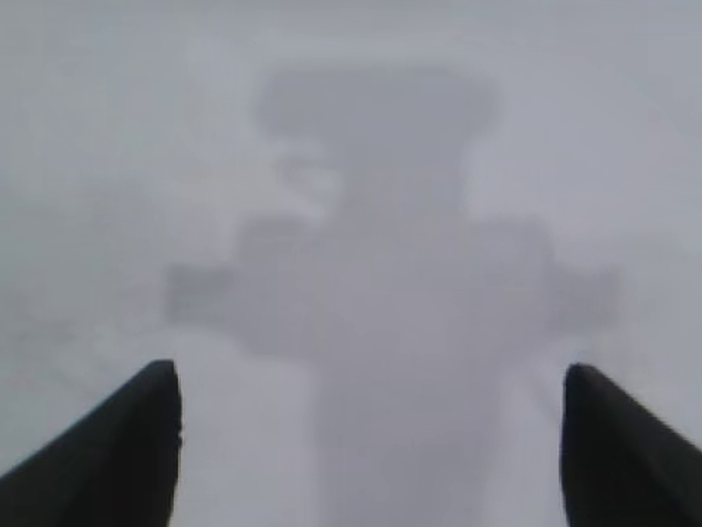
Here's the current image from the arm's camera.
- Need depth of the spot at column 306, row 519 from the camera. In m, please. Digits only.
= 0.290
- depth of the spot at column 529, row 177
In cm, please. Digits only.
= 28.9
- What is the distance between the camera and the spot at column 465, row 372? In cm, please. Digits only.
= 29.9
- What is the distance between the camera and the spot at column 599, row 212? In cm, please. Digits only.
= 29.0
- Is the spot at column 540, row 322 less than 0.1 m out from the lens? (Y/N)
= N
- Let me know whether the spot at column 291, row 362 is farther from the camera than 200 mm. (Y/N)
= Y
